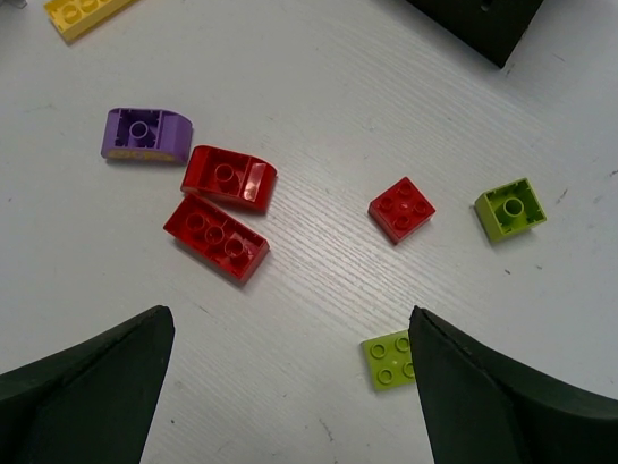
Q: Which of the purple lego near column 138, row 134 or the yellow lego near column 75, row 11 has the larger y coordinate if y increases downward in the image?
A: The purple lego
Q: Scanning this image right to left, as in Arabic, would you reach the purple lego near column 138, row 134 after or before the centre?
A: After
